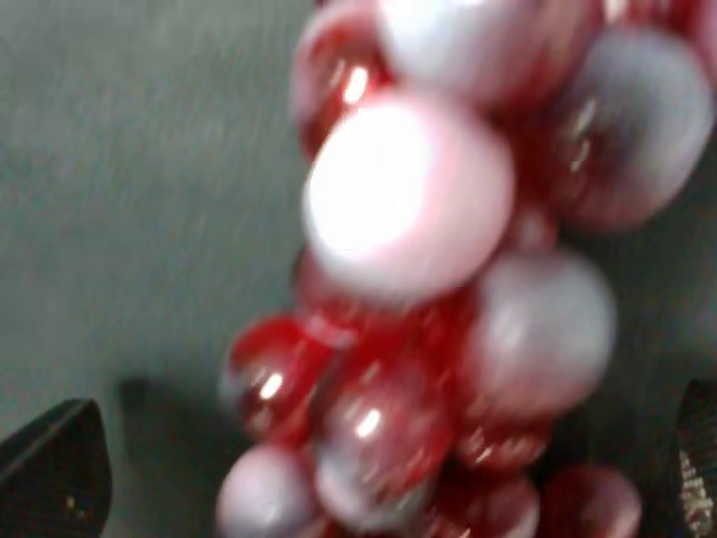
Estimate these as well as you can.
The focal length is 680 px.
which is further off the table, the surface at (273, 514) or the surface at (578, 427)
surface at (273, 514)
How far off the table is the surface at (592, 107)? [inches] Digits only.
1.1
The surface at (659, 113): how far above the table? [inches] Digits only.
1.2
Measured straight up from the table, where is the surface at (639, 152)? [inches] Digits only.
1.2
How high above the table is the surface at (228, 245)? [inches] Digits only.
0.0
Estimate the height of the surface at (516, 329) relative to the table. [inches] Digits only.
1.6
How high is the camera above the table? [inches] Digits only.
4.6
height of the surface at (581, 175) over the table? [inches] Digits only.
1.1
